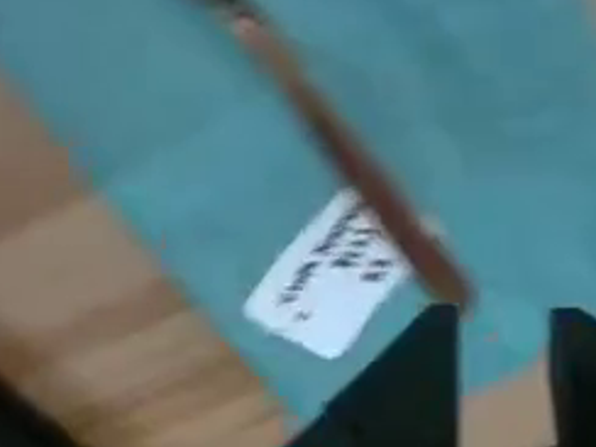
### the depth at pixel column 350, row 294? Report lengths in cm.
Estimated at 22.4 cm.

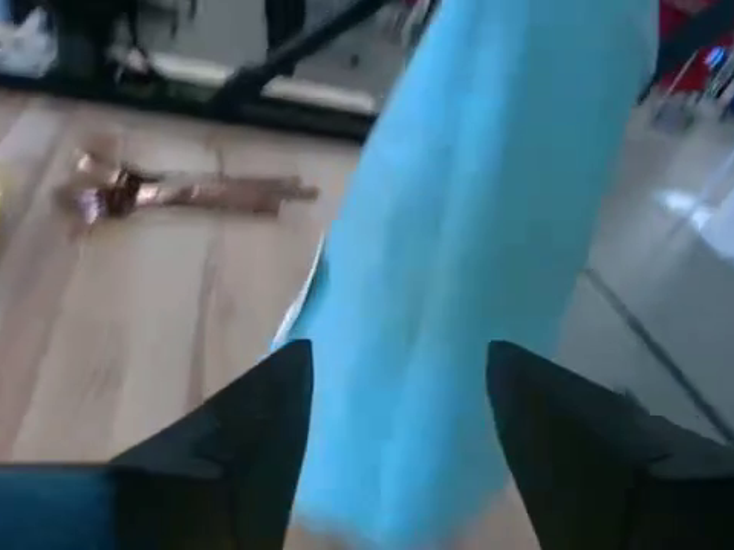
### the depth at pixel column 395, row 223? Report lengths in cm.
Estimated at 15.3 cm.

